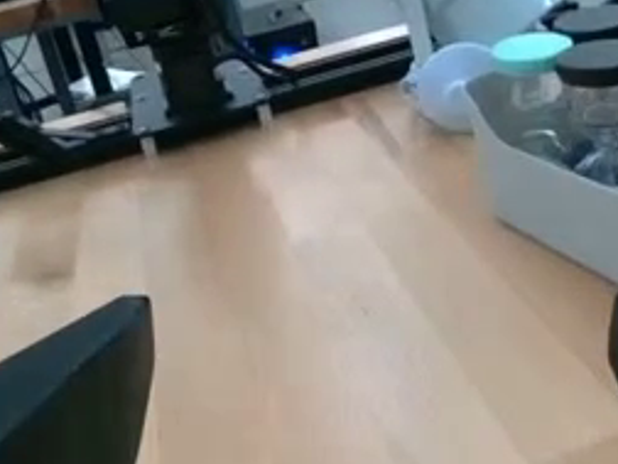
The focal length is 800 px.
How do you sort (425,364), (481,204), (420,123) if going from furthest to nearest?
(420,123), (481,204), (425,364)

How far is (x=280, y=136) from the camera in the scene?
683 mm

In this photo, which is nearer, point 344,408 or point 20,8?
point 344,408

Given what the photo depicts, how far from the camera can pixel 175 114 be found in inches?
28.23

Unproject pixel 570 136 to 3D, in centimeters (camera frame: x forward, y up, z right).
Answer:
(42.8, 5.2, 14.2)

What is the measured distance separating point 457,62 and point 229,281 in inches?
9.35

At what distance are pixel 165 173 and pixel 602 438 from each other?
443 millimetres

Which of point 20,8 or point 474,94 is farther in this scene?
point 20,8

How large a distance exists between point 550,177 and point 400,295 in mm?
100

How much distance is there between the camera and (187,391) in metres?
0.396

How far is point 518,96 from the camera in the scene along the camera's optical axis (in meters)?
0.437

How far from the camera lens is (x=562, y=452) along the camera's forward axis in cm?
30.9

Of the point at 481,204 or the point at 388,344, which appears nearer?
the point at 388,344

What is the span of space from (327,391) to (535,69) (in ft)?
0.653

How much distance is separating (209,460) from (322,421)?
5.2cm

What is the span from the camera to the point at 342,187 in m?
0.565

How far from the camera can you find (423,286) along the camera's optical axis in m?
0.433

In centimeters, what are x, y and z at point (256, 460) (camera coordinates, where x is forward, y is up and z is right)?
(34.4, -9.7, -2.2)

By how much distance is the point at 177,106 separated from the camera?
0.719 meters

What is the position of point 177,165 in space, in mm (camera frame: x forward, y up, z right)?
(669, 56, -110)

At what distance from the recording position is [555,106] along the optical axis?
42.7 cm

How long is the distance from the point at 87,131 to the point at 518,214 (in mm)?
457

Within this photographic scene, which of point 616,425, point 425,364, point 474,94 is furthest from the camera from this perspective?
point 474,94
